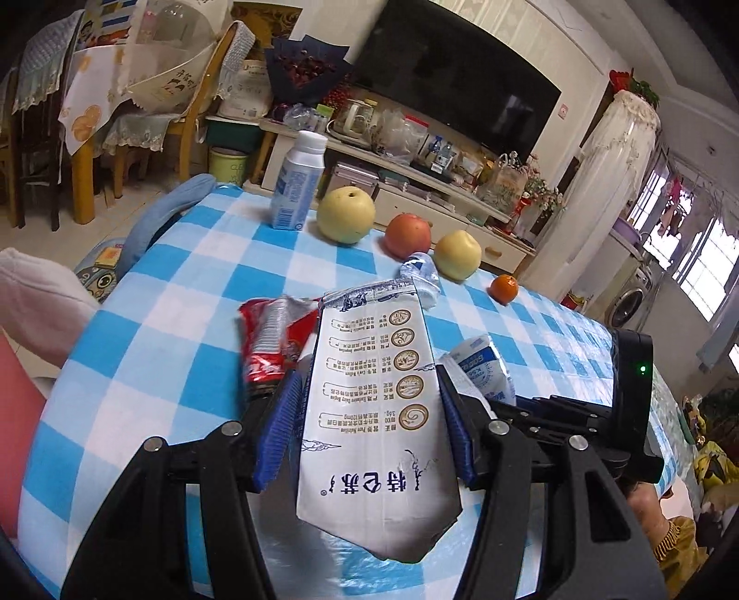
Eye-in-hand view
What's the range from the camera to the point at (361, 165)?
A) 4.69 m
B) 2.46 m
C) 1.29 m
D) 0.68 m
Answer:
C
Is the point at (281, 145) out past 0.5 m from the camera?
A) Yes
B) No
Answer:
A
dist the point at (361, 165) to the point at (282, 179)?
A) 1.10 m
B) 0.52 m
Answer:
A
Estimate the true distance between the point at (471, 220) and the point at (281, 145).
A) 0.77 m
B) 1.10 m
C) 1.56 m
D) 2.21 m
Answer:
B
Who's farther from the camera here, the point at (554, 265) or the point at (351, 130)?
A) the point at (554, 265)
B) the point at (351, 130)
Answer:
A
